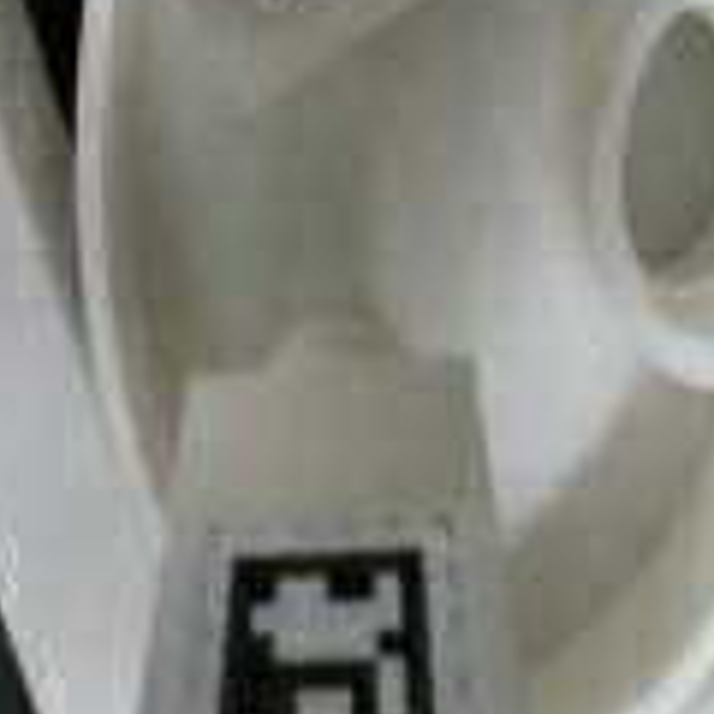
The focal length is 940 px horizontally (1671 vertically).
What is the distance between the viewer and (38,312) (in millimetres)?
122

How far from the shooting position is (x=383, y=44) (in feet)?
0.461

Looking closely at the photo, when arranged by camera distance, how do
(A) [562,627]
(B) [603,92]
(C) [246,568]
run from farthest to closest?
1. (A) [562,627]
2. (B) [603,92]
3. (C) [246,568]

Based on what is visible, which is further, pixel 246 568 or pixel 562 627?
pixel 562 627

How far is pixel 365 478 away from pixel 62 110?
7.0cm

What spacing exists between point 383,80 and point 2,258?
57mm

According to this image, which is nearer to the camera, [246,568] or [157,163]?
[246,568]

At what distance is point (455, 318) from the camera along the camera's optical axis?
0.145m

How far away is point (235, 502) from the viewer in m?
0.090

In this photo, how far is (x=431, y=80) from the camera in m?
0.142

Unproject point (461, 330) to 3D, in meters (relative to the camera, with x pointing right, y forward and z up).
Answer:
(0.016, 0.146, 0.002)

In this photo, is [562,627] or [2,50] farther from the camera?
[562,627]

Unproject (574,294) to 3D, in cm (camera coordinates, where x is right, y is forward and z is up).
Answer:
(3.3, 14.6, 0.5)

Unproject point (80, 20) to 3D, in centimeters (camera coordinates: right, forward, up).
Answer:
(-4.3, 14.4, 3.0)

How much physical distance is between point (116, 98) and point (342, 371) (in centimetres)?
3.9

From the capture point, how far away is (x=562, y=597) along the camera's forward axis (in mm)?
148

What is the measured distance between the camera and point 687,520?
0.143 metres

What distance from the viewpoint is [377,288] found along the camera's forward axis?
14.5cm

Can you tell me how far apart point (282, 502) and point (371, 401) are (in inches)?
0.60

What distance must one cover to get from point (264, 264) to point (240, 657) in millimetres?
70

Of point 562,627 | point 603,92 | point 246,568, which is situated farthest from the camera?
point 562,627

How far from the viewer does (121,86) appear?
127 millimetres

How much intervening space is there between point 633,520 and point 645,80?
0.037 m
